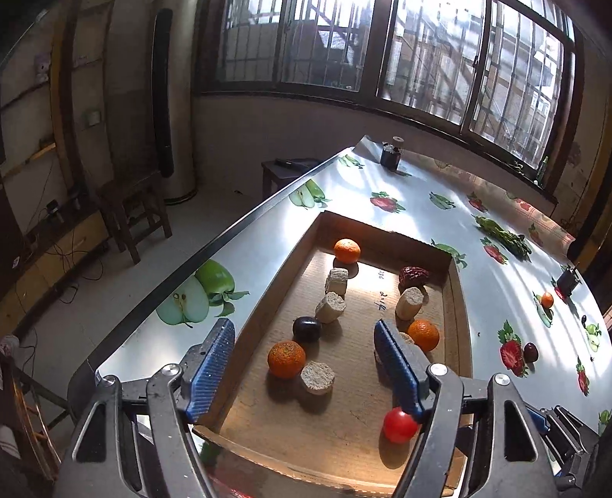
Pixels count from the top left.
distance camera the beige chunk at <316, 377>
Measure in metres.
0.170 metres
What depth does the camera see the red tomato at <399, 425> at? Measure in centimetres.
13.3 centimetres
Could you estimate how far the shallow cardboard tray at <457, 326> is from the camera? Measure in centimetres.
21.8 centimetres
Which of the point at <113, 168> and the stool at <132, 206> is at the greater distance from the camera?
the stool at <132, 206>
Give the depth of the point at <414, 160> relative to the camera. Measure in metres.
0.664 metres
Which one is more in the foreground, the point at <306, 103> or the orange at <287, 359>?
the orange at <287, 359>
